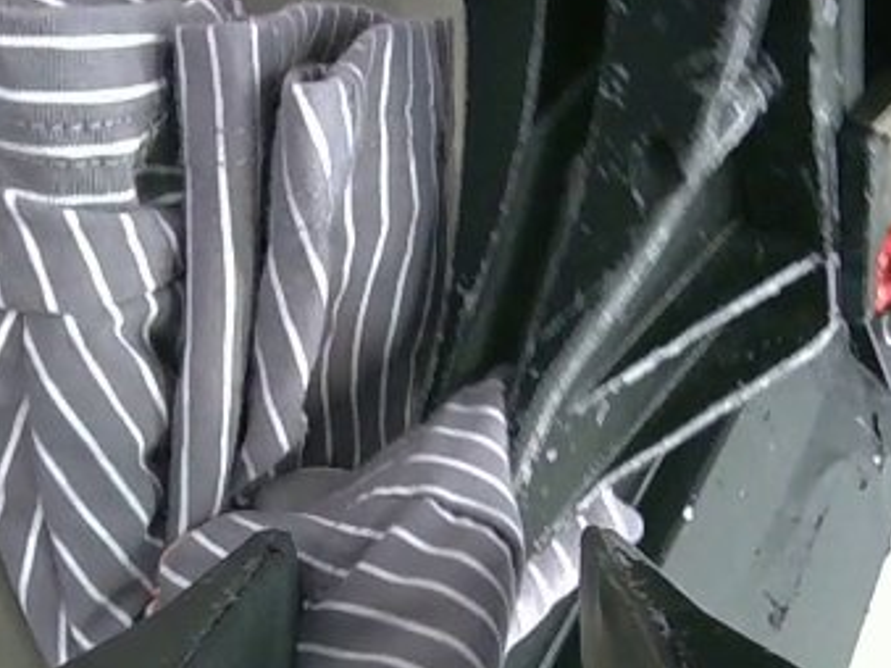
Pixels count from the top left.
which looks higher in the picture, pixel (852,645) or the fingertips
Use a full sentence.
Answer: The fingertips are higher in the picture.
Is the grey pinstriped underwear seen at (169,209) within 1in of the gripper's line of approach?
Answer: No
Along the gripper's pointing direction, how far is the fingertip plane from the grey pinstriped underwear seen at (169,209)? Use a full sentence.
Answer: Moving straight along its axis, the tool tip reaches the level of the grey pinstriped underwear seen at (169,209) after 3.6cm.
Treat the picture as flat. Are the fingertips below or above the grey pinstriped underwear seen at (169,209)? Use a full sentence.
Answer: In the picture, the fingertips are below the grey pinstriped underwear seen at (169,209).
